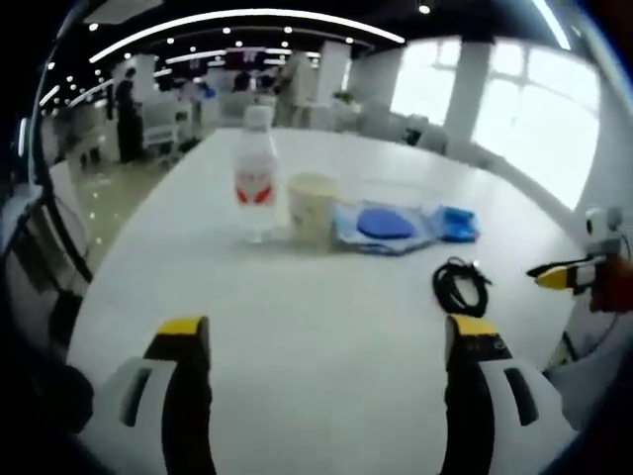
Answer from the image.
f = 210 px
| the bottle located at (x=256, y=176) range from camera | 217 mm |
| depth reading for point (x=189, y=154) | 525 mm |
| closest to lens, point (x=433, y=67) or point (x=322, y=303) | Point (x=322, y=303) |
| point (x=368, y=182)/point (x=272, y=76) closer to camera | Point (x=368, y=182) |
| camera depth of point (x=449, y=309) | 227 mm |
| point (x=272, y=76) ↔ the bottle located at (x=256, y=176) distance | 3021 mm |
